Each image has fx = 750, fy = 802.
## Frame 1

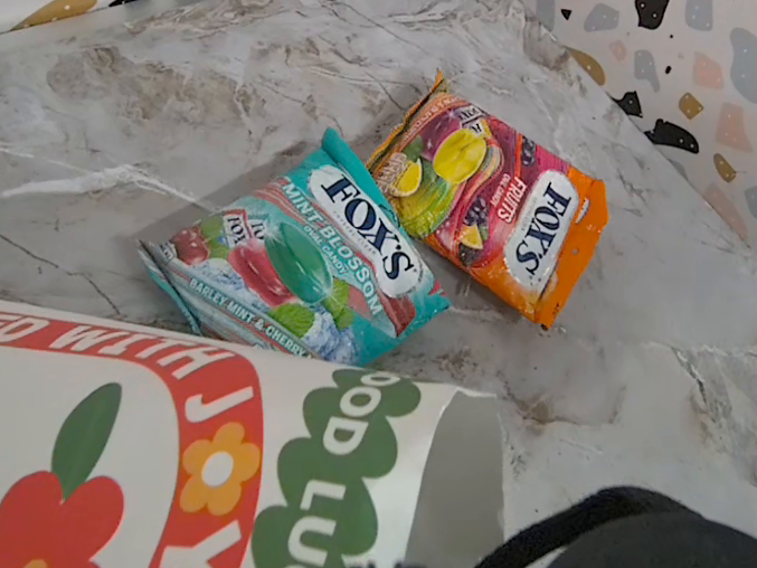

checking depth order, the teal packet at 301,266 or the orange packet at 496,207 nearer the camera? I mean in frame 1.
The teal packet
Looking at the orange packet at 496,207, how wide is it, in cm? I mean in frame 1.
Around 16.1 cm
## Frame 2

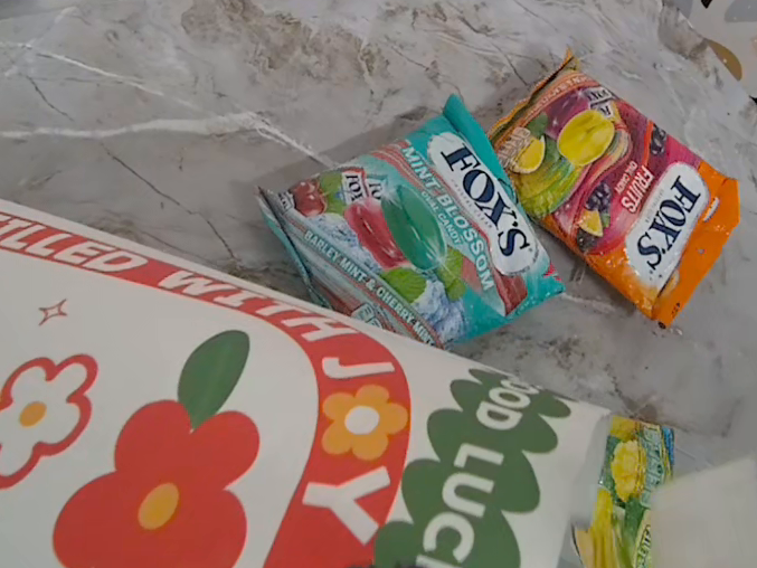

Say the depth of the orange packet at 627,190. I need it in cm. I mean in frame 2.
Around 49.5 cm
